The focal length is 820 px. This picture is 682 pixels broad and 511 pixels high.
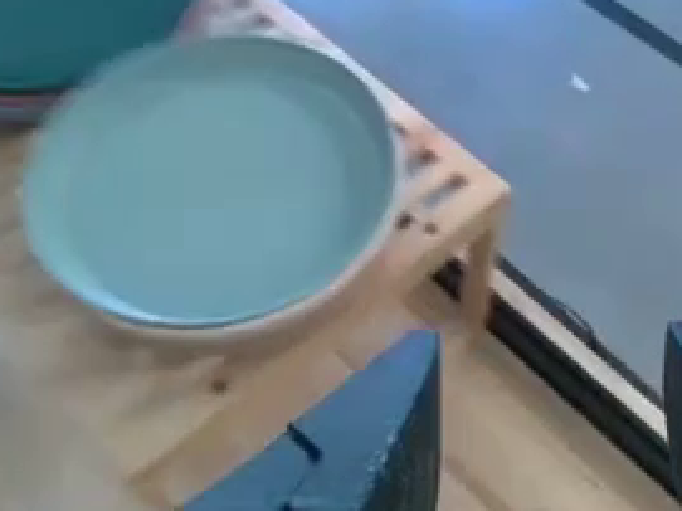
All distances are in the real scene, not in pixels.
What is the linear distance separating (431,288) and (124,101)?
27.1 cm

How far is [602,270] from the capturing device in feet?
5.421

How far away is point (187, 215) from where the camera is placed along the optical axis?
0.449 m

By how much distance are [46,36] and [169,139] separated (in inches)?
4.51

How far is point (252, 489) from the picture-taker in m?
0.065

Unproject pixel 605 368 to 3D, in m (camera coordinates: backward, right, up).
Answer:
(-0.575, 0.193, -0.083)

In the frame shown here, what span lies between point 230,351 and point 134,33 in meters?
0.218

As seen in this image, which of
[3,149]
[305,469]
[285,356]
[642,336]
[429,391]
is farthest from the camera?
[642,336]

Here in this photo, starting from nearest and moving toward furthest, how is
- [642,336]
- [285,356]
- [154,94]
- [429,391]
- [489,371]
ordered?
[429,391], [285,356], [154,94], [489,371], [642,336]

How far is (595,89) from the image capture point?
196.1 centimetres

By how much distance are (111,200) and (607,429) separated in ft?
1.170

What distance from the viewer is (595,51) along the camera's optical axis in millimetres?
2038

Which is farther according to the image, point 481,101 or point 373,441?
point 481,101

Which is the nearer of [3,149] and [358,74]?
[358,74]

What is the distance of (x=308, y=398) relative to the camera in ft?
1.939

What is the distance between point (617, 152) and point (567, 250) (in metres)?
0.326

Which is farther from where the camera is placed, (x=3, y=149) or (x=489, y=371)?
(x=489, y=371)

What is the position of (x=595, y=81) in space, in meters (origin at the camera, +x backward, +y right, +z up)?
(-1.972, 0.643, 0.439)

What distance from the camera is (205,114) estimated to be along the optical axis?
1.553ft

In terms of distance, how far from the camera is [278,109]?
471 mm

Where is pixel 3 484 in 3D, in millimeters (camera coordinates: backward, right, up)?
(-575, -213, -147)

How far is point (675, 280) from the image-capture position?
163.2cm

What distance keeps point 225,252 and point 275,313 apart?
6.2cm
